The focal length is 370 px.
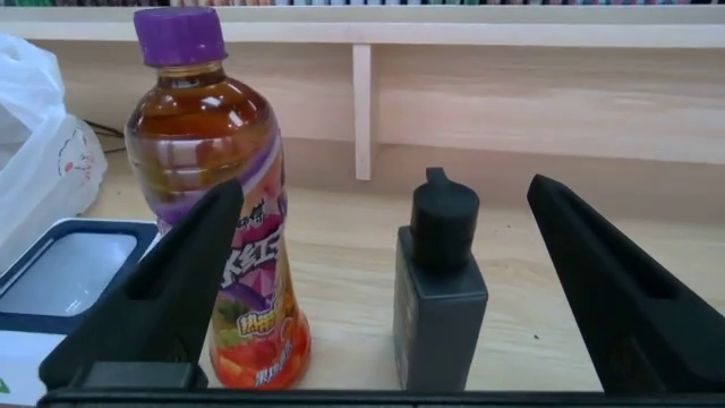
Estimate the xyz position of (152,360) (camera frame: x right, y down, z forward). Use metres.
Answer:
(-0.039, 0.029, 0.069)

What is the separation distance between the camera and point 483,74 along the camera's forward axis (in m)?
0.46

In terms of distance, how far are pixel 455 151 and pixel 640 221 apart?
223 millimetres

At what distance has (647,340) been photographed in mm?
72

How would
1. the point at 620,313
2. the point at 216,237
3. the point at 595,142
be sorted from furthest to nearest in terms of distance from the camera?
the point at 595,142 → the point at 216,237 → the point at 620,313

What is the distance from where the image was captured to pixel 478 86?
1.533ft

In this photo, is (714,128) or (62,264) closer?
(62,264)

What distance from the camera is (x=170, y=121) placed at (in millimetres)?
136

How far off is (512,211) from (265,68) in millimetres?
367

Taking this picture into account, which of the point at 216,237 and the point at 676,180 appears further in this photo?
the point at 676,180

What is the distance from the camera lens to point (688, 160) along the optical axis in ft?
1.47

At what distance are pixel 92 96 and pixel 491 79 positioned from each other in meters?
0.61

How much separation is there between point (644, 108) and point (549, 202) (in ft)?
1.40

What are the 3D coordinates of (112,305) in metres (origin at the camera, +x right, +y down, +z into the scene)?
(-0.049, 0.020, 0.074)

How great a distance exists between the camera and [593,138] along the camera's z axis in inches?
18.06

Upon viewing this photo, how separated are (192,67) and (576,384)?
289 mm

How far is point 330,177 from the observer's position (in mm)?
467

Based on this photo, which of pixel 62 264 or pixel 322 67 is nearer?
pixel 62 264

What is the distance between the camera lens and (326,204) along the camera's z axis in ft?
1.38

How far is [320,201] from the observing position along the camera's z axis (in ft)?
1.40

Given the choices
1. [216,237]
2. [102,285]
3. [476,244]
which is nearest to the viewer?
[216,237]

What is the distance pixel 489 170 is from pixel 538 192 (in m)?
0.36

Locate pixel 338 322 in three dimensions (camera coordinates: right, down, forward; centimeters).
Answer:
(-1.7, 9.3, 29.3)
